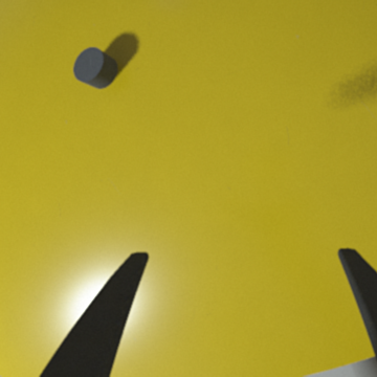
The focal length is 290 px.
est. distance pixel [333, 134] to the cylinder at [95, 68] ... 210 mm
farther one between pixel [333, 134] and pixel [153, 318] ... pixel [153, 318]
camera depth of pixel [36, 330] ... 317 mm
the cylinder at [95, 68] camera depth ... 231 mm
